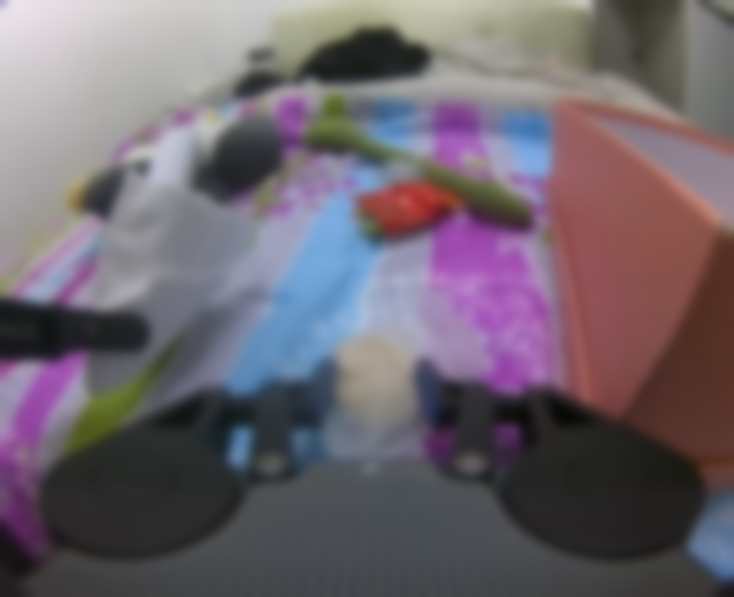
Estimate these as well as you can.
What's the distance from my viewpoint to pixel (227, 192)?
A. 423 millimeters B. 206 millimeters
A
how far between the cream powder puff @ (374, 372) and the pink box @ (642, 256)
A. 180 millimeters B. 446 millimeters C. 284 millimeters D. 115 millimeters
D
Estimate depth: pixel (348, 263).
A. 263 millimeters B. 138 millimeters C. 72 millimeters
A
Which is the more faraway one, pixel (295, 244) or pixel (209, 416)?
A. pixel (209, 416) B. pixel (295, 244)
B
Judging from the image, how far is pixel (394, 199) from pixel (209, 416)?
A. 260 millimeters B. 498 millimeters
A
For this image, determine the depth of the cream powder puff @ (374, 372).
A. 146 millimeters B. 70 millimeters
A
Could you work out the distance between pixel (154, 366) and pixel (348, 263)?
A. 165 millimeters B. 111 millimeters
A
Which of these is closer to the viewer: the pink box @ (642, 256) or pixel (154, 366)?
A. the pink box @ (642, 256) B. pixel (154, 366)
A
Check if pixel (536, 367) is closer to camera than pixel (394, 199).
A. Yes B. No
A
